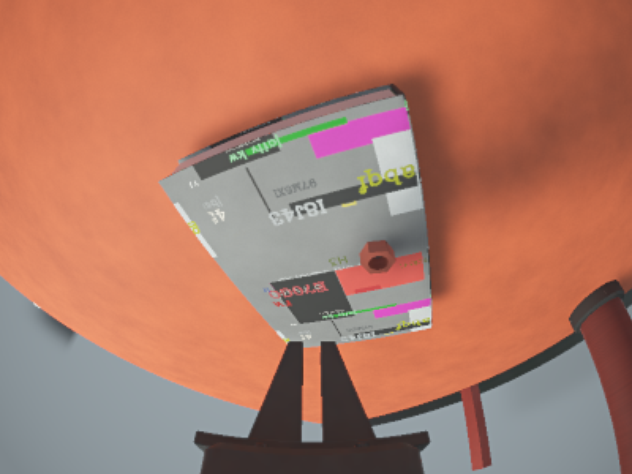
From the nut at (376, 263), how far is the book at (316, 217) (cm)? 4.2
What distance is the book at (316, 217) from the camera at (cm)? 13.4
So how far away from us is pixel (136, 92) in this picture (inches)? 4.4
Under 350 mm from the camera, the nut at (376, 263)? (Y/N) Y.
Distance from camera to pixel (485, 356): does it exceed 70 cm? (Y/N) N.
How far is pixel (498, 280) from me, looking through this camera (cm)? 19.7
